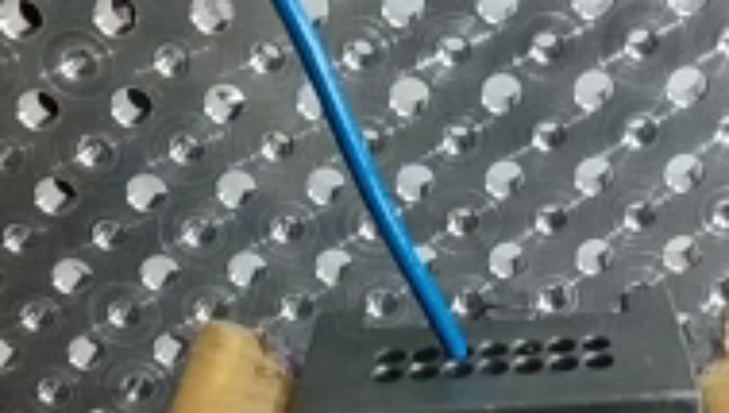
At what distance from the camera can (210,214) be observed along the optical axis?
0.275 meters

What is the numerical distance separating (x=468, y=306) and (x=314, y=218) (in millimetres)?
45

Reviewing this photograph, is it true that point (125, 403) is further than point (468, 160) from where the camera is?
Yes

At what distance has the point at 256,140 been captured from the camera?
0.267 m

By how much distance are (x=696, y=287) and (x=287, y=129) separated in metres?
0.107

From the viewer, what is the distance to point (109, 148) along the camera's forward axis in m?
0.270

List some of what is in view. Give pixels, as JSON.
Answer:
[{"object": "blue cable", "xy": [302, 36]}, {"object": "black connector", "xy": [495, 391]}]

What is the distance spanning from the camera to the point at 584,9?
0.832 feet

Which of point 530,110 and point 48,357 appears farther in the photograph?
point 48,357

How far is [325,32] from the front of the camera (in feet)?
0.848

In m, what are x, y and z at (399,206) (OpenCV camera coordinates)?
(0.008, 0.000, 0.274)

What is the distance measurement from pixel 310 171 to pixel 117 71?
0.155ft

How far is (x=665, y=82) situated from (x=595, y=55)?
0.058 ft

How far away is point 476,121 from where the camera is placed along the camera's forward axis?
0.871 ft

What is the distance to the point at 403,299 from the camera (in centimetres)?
28.2

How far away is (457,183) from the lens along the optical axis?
10.67 inches

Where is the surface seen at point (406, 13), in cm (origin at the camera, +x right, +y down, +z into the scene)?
(0.9, -4.3, 25.7)
